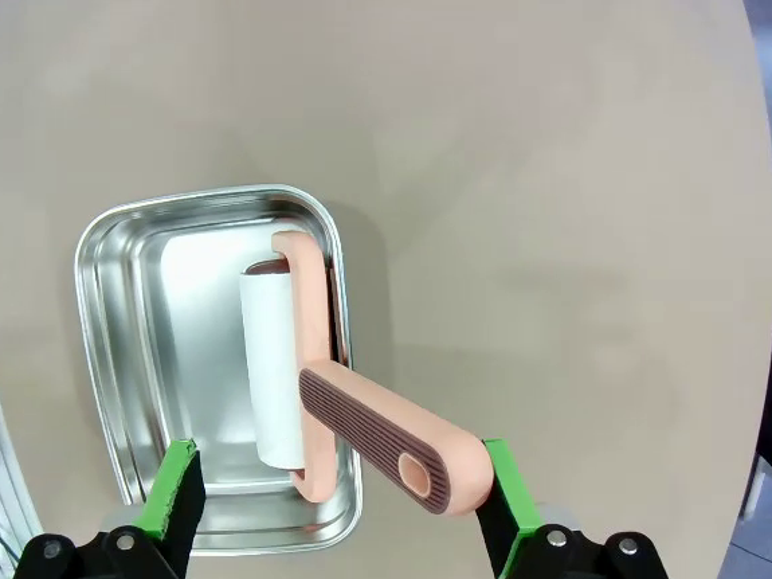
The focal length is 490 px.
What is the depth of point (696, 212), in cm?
26.7
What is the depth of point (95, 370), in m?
0.218
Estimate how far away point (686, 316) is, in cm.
28.1
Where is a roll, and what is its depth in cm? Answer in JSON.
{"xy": [263, 285], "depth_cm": 22.4}
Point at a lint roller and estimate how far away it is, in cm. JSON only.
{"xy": [428, 456], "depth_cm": 12.5}
